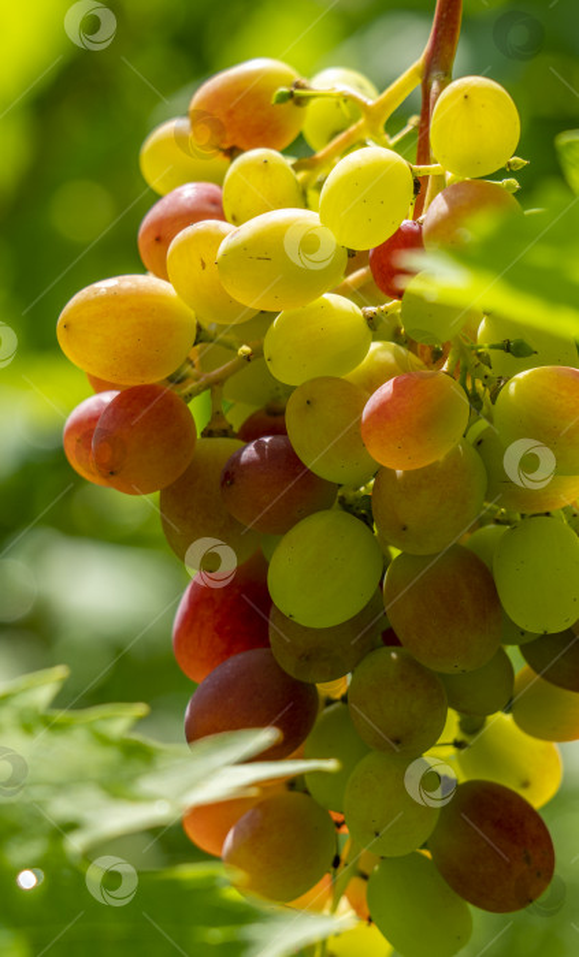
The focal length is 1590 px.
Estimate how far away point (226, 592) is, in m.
0.289
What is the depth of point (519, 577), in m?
0.261
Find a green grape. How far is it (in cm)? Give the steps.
Pixel: (127, 330)
Edges: (56, 330), (195, 330)
Size in the image = 195 - 56 = 139 px
Physical size ~ 2.4 cm
Distance = focal length * physical size / size in the image = 1590 * 2.4 / 139 = 27.5 cm
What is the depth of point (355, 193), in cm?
26.1
